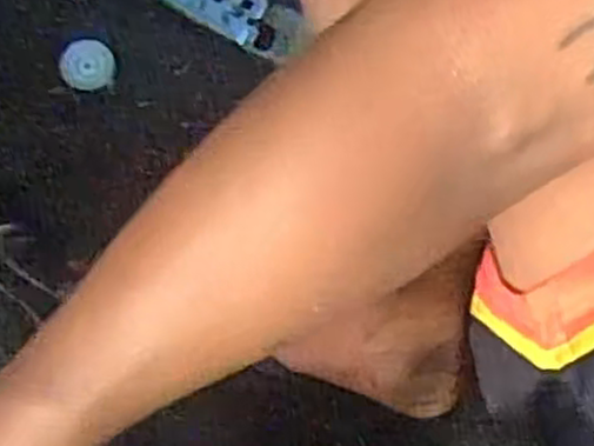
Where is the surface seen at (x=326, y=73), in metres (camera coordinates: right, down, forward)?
(0.008, -0.039, 0.247)

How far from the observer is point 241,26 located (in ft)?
2.727

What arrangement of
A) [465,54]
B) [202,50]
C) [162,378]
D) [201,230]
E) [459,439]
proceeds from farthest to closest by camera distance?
1. [202,50]
2. [459,439]
3. [162,378]
4. [201,230]
5. [465,54]

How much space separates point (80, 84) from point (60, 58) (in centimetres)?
2.9

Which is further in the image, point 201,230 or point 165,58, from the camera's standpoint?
point 165,58

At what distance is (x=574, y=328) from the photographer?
360 millimetres

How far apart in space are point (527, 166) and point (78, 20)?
65.6 cm

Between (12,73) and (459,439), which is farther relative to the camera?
(12,73)

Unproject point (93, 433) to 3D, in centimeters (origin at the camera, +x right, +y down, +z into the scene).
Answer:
(-6.8, 7.0, 30.3)

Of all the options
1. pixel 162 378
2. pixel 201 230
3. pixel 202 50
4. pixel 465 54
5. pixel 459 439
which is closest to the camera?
pixel 465 54

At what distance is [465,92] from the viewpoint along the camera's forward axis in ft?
0.757

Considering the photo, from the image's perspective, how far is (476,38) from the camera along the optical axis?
0.226 m

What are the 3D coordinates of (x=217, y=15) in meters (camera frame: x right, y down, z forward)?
(-0.071, -0.182, 0.826)

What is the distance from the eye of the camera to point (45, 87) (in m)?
0.842

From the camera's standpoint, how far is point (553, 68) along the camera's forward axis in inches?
8.72

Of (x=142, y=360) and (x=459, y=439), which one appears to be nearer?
(x=142, y=360)

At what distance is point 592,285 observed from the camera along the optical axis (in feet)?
1.128

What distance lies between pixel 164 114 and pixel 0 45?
0.157m

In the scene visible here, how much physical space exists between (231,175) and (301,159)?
0.081 feet

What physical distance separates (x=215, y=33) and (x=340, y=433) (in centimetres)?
37.6

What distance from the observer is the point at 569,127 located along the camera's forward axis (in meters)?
0.238

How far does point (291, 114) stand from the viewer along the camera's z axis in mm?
251

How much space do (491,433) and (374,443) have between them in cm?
8.4
